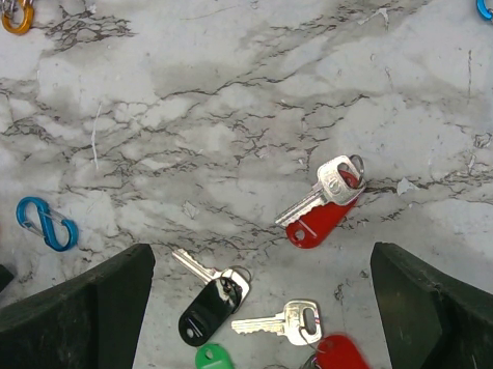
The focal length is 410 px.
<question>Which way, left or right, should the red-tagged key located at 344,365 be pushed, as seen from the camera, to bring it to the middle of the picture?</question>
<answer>Left</answer>
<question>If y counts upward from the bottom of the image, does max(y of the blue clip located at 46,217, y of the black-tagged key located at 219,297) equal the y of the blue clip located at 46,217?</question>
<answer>Yes</answer>
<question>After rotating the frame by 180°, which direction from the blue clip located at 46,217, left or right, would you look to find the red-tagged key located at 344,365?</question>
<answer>Left</answer>
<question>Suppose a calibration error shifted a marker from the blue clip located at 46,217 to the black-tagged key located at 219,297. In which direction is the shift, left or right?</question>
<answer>Right</answer>
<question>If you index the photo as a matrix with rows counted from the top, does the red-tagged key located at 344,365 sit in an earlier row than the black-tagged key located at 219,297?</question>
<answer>No</answer>
